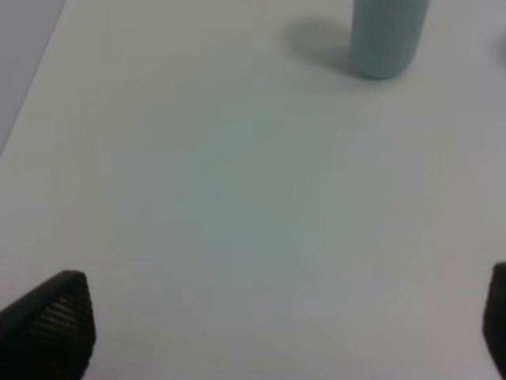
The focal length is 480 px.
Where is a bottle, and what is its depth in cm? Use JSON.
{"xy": [387, 25], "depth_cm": 41.4}
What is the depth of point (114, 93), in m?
0.491
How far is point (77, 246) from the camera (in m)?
0.378
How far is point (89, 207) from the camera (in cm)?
40.1
